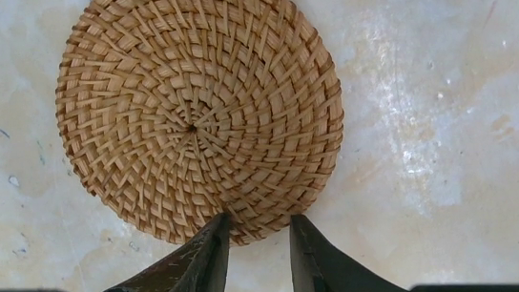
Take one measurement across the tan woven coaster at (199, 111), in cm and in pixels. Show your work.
Physical size ≈ 10.3 cm
Edges: (56, 99), (339, 104)
Size in the image = √((339 − 56)² + (104 − 99)²) = 283 px
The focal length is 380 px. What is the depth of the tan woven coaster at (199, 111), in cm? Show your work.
Distance = focal length × physical size / size in the image = 380 × 10.3 / 283 = 13.8 cm
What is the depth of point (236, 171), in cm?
14.2
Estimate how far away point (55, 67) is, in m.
0.139
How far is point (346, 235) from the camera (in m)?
0.156
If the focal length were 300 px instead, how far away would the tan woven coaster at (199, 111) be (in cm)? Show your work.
Distance = focal length × physical size / size in the image = 300 × 10.3 / 283 = 10.9 cm
